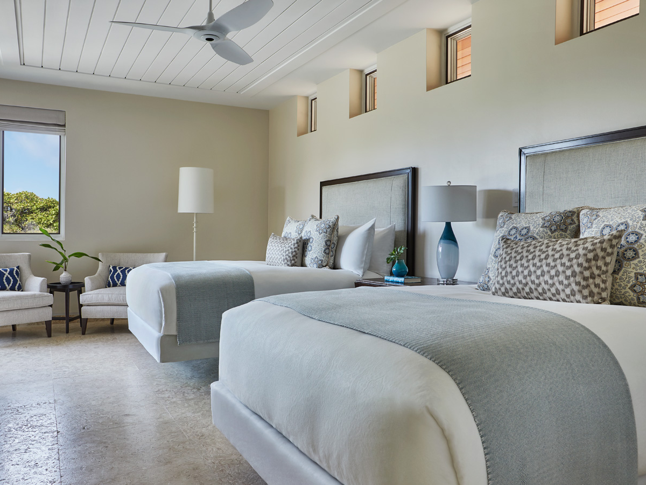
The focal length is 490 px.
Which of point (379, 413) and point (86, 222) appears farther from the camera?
point (86, 222)

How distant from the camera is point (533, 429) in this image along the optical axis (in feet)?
3.76

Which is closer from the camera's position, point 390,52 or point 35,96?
point 390,52

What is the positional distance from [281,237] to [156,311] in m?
1.51

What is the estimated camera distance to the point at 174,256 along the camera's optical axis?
591 centimetres

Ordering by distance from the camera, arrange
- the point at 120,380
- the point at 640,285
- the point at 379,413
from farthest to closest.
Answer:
the point at 120,380
the point at 640,285
the point at 379,413

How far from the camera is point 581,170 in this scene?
283 cm

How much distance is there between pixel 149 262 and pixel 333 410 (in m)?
4.56

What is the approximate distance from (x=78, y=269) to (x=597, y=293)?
16.7 feet

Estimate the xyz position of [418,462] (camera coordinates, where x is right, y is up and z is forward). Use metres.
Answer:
(0.20, -0.46, 1.04)

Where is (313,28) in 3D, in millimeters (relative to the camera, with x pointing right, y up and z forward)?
(-76, 1666, 3852)

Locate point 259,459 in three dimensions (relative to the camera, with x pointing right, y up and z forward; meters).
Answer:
(-0.21, -0.73, 1.65)

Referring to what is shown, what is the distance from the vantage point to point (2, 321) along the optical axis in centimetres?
427

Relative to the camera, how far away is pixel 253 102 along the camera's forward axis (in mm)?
6092

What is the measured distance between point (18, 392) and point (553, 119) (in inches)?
144

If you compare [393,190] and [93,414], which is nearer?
[93,414]

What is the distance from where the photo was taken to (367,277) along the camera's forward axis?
155 inches

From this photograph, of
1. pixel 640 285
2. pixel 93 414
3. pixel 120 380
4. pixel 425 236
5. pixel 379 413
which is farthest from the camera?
pixel 425 236

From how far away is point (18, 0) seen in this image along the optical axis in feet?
10.7

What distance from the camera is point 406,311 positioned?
170cm

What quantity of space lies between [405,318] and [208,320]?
1.81 meters

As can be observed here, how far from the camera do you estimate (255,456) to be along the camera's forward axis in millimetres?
1682

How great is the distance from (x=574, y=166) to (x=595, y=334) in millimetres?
1672
